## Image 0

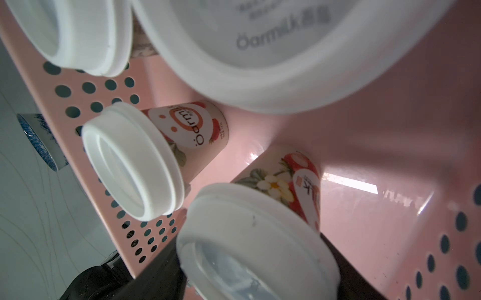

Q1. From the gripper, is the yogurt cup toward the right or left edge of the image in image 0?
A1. left

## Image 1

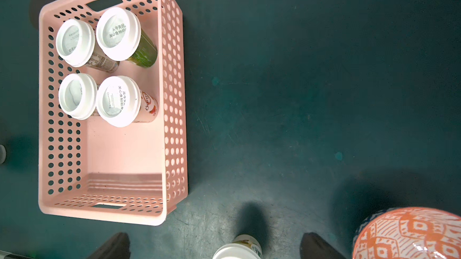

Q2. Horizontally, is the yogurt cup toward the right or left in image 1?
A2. left

